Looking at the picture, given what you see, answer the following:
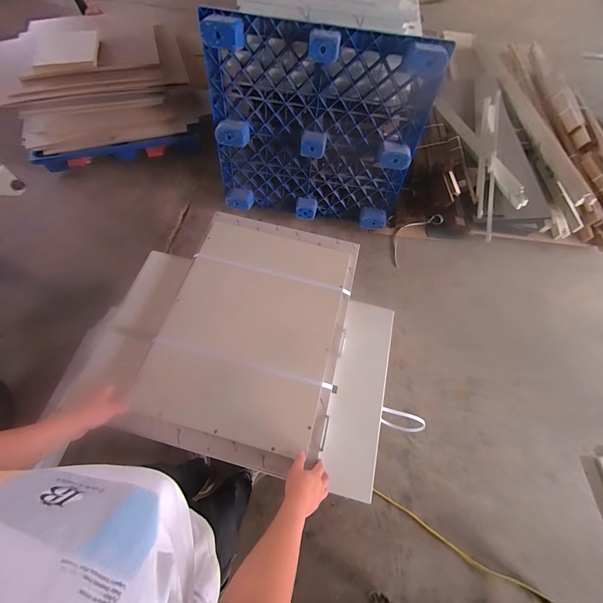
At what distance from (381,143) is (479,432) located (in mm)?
1649

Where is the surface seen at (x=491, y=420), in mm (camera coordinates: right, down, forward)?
(965, 606, 1360)

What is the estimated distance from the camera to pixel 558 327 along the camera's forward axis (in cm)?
164.1

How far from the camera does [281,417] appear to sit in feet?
2.435

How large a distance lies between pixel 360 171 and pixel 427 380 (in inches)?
51.35

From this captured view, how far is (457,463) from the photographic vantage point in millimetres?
1308

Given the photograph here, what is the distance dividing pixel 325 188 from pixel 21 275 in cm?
201.3

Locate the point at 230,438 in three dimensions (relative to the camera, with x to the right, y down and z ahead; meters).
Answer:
(-0.190, 0.366, 0.717)

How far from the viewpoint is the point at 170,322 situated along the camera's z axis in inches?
32.95

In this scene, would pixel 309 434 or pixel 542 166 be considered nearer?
pixel 309 434

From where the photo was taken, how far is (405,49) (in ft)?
3.999

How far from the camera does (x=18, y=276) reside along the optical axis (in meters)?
1.688

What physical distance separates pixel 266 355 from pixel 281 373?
0.236 ft

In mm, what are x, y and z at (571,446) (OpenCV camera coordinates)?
(1288, 694, 1279)

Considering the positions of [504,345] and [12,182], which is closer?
[12,182]

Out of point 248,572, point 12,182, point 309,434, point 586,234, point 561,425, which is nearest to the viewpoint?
point 248,572

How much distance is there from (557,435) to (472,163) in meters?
1.617

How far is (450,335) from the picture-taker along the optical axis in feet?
5.057

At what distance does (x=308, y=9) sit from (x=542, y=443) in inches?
90.48

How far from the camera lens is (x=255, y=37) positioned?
4.133 feet

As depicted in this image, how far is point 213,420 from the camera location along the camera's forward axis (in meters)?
0.737

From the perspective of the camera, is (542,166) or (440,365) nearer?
(440,365)

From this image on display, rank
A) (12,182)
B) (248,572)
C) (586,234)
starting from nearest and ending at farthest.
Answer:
(248,572) → (12,182) → (586,234)
